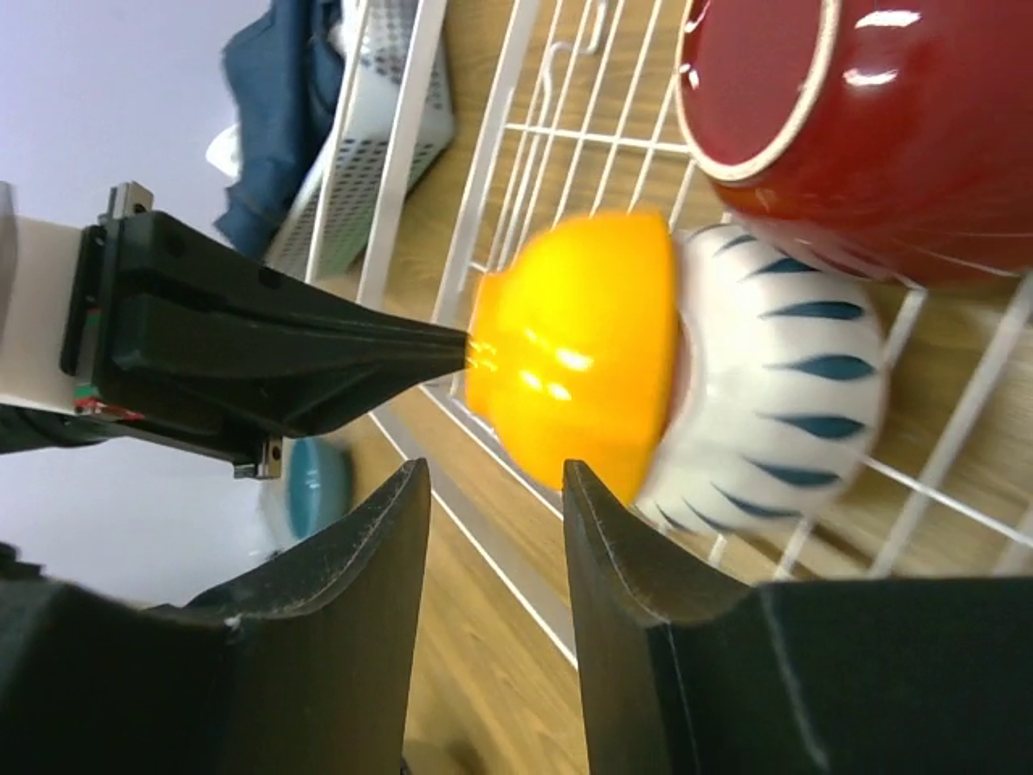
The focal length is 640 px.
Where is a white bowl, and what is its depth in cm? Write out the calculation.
Pixel: (772, 428)
Opposite edges: (687, 375), (884, 404)
Span in pixels = sqrt((884 - 687)^2 + (404 - 375)^2) = 199 px
Actual span: about 5.6 cm
Depth = focal length * actual span / span in pixels = 640 * 5.6 / 199 = 18.0 cm
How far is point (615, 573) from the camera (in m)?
0.08
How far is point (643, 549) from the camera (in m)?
0.09
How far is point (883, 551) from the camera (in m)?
0.23
